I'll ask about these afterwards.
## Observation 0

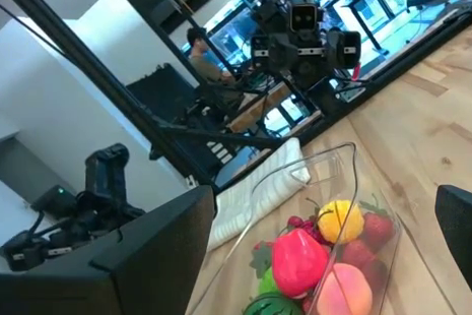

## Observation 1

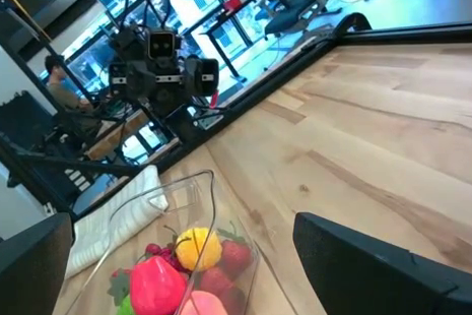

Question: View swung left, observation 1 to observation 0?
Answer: yes

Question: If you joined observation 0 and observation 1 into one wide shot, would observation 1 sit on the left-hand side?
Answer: no

